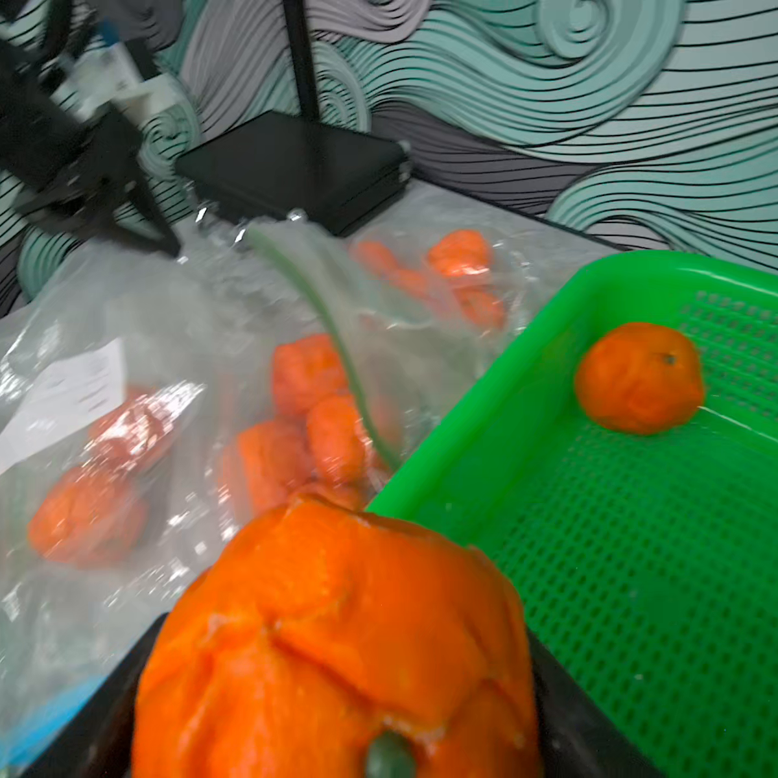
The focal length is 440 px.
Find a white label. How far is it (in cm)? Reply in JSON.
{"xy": [76, 393], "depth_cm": 28.1}
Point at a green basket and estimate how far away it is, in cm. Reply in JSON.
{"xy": [720, 557], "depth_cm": 27.7}
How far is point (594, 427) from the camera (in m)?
0.34
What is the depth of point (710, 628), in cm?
25.5
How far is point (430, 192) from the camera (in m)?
0.62
